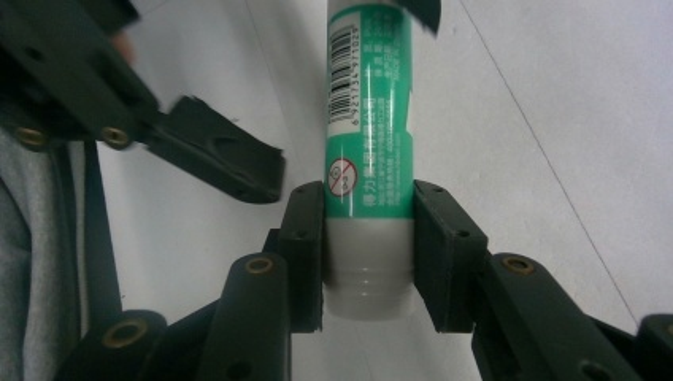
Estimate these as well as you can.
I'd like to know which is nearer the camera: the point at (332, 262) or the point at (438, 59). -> the point at (332, 262)
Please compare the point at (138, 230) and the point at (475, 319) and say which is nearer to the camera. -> the point at (475, 319)
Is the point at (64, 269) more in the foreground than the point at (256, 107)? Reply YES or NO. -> NO
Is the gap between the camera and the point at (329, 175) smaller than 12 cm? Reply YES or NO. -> YES
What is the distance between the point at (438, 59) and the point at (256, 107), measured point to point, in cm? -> about 8.6 cm
